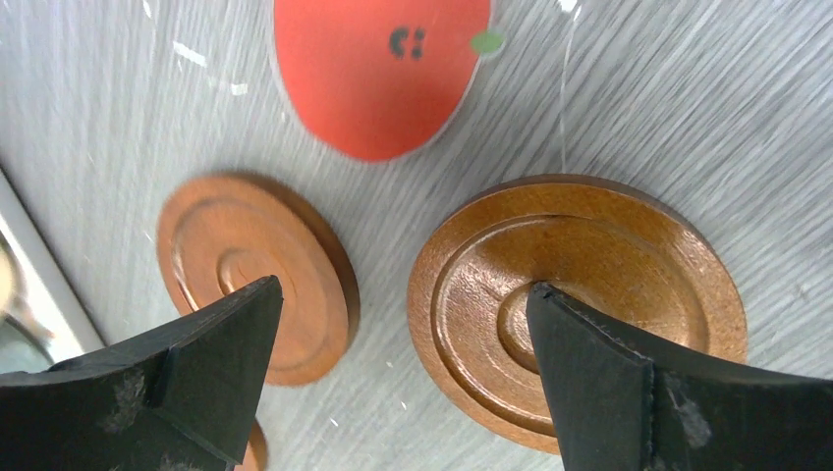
end effector to the thin red coaster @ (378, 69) axial (cm)	6
